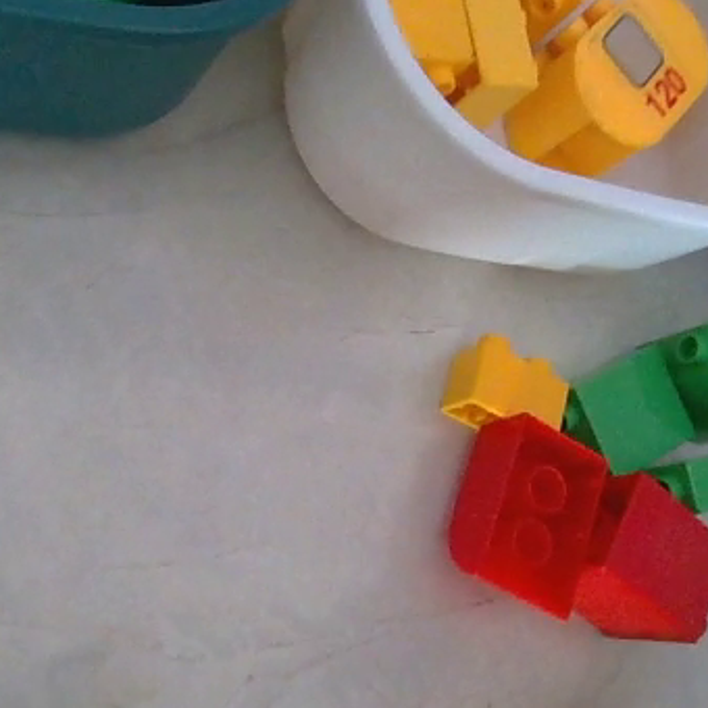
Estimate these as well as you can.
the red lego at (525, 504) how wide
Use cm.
3.6 centimetres or so.
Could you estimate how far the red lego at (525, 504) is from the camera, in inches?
That's 8.6 inches.
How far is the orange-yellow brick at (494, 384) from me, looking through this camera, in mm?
Approximately 229 millimetres.
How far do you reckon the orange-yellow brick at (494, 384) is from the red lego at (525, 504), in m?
0.035 metres or so.
